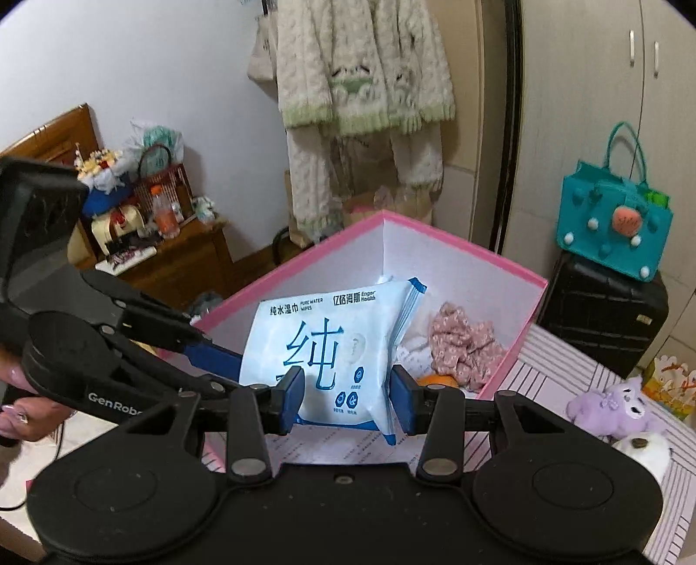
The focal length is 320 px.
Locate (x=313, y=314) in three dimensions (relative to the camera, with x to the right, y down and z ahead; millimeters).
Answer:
(-15, 7, 172)

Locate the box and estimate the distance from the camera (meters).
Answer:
[435,243], 0.330 meters

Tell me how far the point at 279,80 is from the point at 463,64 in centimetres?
60.3

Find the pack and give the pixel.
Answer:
(335,347)

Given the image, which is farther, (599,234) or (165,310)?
(599,234)

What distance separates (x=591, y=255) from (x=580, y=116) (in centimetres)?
37.6

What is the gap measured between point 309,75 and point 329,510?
0.817 metres

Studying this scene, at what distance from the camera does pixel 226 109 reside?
3.576 ft

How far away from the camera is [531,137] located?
70.9 centimetres

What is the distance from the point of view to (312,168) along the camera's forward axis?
846 mm

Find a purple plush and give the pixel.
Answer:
(617, 409)

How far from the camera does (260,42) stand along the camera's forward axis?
3.081 ft

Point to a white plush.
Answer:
(643,452)

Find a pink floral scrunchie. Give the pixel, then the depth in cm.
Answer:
(465, 347), 28.6 cm

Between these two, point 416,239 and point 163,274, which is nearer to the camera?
point 416,239

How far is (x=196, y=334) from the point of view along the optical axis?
19.5 cm

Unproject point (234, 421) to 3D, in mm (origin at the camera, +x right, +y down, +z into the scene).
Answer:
(-28, 31, 76)

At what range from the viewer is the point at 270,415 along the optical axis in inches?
3.92

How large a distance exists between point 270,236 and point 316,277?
130.4 cm

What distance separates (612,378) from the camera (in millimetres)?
275

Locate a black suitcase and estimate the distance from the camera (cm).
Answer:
(604, 313), 61.9 cm

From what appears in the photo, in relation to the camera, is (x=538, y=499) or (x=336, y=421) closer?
(x=538, y=499)

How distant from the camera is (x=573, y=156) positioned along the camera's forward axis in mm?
651
